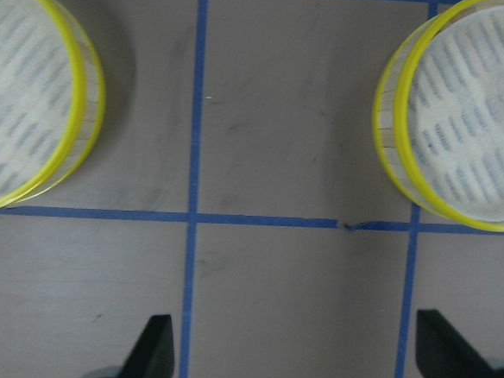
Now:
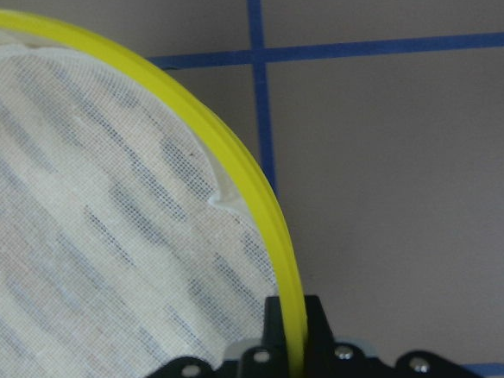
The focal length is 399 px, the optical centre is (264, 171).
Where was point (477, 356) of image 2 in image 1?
out of view
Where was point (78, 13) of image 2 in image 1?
out of view
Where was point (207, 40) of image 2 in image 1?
out of view
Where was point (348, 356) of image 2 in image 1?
on the gripper
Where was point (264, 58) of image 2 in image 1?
out of view
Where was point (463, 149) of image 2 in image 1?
out of view
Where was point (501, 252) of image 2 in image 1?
out of view
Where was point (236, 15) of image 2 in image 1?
out of view
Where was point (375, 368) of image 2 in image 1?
on the gripper
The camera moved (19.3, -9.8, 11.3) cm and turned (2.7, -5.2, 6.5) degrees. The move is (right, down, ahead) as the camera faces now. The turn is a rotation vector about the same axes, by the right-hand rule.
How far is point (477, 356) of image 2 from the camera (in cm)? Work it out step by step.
Same point in image 1: out of view, so can't triangulate
Depth by eye ≈ 28.6 cm
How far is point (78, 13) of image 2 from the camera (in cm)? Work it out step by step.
Same point in image 1: out of view, so can't triangulate
Depth by eye ≈ 28.8 cm
